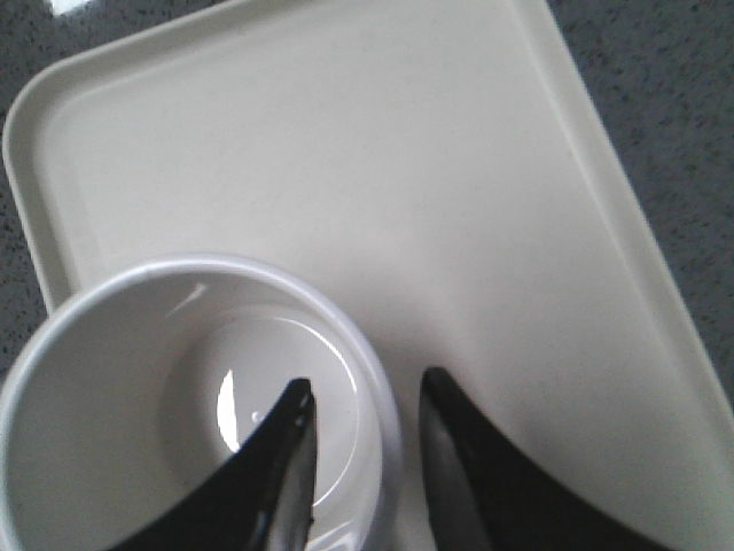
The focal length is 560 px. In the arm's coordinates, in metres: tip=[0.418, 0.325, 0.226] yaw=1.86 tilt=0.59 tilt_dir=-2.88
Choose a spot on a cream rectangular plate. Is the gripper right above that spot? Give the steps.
Cream rectangular plate: pixel (408, 154)
Going straight down, the gripper lands at: (376, 415)
Gap right in the picture ~ 0.017 m
Gap up in the picture ~ 0.100 m
Picture right, in the arm's axes = (cos(yaw), sin(yaw)) = (cos(1.86), sin(1.86)) = (-0.285, 0.958)
Picture up, in the arm's axes = (-sin(yaw), cos(yaw)) = (-0.958, -0.285)
Move = gap right * picture right + gap up * picture up = 0.017 * (-0.285, 0.958) + 0.100 * (-0.958, -0.285) = (-0.101, -0.012) m
New position = tip + move = (0.418, 0.325) + (-0.101, -0.012) = (0.317, 0.313) m
Distance to move = sqrt((-0.101)**2 + (-0.012)**2) = 0.102 m
Lined up (within 0.02 m)? 0.102 >= 0.02, so no
